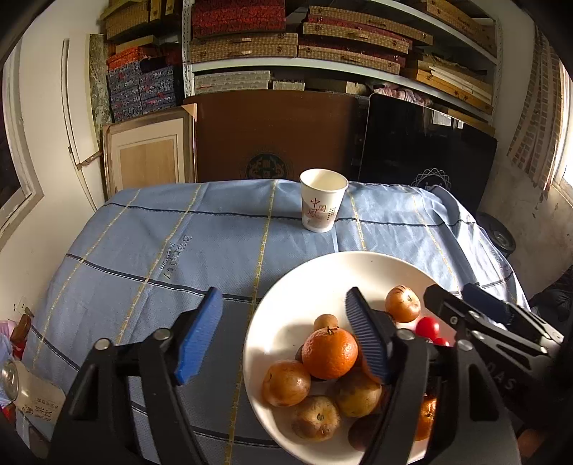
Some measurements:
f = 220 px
Input: Of the point at <295, 229> and the point at <129, 88>, which sits deeper in the scene?
Output: The point at <129, 88>.
Input: If I drew a straight line from the point at <192, 209> to the point at <129, 88>, how long would it be? Give it in metres.
Output: 1.233 meters.
Input: depth of the point at <183, 95>
Give it in metres.
Output: 0.945 meters.
Input: How far away does the point at <213, 164> sit from the point where this was shot? Give it in metres.
Output: 1.114 meters.
